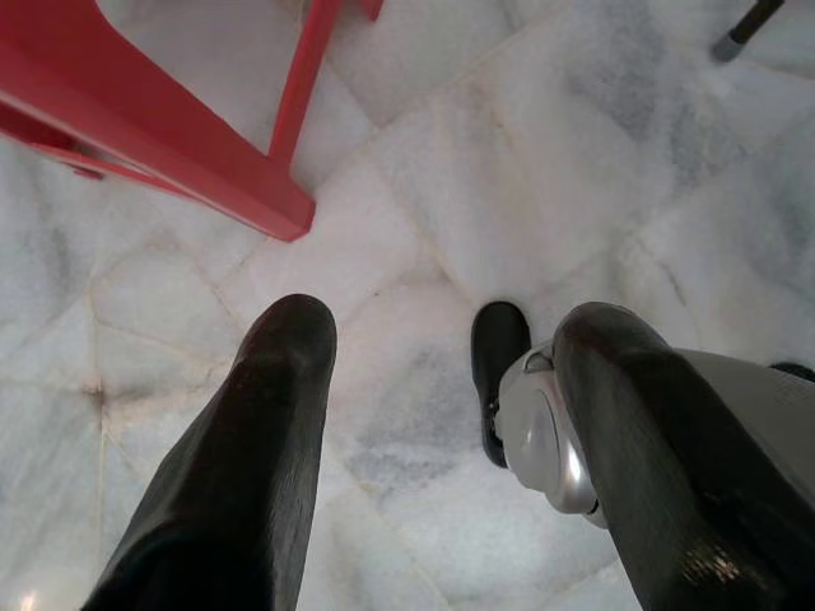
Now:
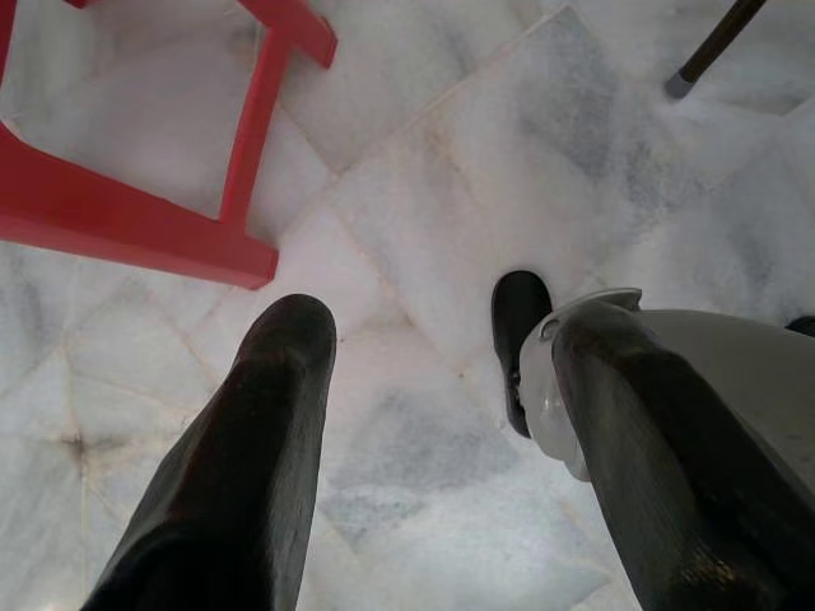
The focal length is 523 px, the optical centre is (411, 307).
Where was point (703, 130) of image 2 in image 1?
[748, 94]
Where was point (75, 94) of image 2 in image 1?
hidden
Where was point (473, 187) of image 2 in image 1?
[515, 144]
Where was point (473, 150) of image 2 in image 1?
[517, 108]
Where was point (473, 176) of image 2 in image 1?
[516, 133]
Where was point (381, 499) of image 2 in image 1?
[410, 458]
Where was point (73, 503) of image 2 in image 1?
[91, 456]
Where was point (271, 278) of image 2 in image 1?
[308, 230]
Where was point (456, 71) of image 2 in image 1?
[504, 28]
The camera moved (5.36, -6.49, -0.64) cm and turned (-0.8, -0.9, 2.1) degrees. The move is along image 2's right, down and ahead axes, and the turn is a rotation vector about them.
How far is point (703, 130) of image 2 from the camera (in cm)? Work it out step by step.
Same point in image 1: (748, 94)
Lens distortion: small
With the camera's turn undone = (748, 94) rotated by (0.8, 0.9, -2.1) degrees = (753, 71)
Parallax in y = 71 - 130 = -59 px
Pixels from centre = 71 - 307 = -236 px
Depth = (focal length * move down - pixels from centre * move ahead) / parallax = (523 * (-6.49) - (-236) * (-0.64)) / (-59) = (-3394.27 - 151.04) / (-59) = -3545.31 / (-59) = 60.1 cm
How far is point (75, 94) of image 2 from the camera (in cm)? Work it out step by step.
Same point in image 1: hidden, so can't triangulate
Estimated depth ≈ 68.2 cm
